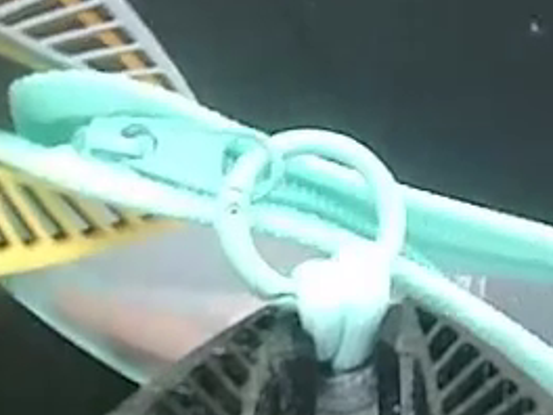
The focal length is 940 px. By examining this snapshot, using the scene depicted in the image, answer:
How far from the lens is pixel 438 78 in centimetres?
37.4

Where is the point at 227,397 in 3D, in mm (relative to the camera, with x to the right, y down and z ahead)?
(-5, 21, 109)

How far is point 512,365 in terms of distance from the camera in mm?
110

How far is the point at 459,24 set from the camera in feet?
1.260

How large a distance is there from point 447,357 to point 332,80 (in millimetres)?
260

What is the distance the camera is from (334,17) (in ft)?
1.225

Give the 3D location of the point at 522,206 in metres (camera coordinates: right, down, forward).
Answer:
(0.097, 0.000, 0.364)

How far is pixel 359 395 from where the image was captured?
5.18 inches

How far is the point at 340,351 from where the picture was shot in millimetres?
127

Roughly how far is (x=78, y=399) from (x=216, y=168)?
7.18 inches

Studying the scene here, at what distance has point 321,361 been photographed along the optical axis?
12.8 cm

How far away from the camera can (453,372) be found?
11.4 cm
